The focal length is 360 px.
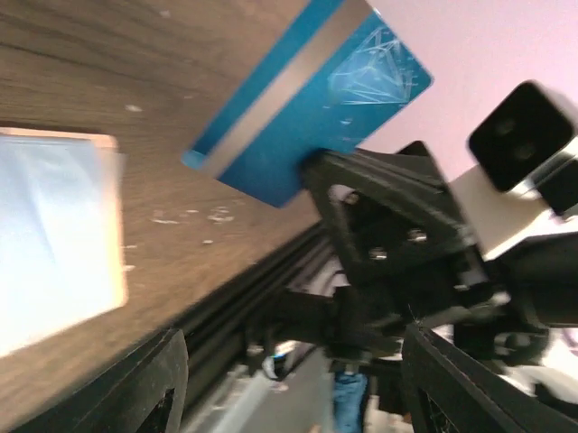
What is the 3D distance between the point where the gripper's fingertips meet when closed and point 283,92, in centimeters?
8.0

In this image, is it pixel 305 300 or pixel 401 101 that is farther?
pixel 305 300

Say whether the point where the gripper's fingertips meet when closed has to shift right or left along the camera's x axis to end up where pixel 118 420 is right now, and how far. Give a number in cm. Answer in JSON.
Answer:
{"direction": "left", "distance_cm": 3.0}

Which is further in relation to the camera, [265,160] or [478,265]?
[478,265]

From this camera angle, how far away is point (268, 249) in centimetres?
44.5

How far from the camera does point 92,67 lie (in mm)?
200

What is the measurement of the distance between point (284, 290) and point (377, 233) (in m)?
0.316

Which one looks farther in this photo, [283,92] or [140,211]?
[140,211]

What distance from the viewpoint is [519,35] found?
22.65 inches

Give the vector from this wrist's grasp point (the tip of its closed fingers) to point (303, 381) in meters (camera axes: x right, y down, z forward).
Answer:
(0.018, 0.239, 0.501)

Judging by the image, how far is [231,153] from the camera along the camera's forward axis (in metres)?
0.135

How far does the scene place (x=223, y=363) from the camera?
1.151 feet

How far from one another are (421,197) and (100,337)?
0.202 m

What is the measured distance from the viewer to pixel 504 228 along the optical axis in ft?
0.561

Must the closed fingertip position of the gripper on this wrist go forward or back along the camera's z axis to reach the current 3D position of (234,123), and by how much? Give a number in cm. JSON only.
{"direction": "forward", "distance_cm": 3.0}

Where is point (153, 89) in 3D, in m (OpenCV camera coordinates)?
(-0.097, -0.091, 0.245)

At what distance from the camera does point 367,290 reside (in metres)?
0.186

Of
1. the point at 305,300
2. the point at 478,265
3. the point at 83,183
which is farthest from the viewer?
the point at 305,300

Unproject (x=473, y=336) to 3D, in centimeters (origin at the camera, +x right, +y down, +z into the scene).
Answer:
(13.5, 8.7, 26.1)

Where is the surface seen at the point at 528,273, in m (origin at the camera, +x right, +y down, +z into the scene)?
(0.141, 0.032, 0.209)

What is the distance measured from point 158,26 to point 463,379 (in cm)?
27.5

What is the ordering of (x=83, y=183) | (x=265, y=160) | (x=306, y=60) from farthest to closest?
(x=83, y=183) → (x=265, y=160) → (x=306, y=60)

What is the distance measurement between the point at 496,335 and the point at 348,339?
0.169m

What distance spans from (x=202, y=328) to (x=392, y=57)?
0.918 feet

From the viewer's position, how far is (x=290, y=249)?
515 millimetres

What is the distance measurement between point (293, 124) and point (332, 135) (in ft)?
0.057

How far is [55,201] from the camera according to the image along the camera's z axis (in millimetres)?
182
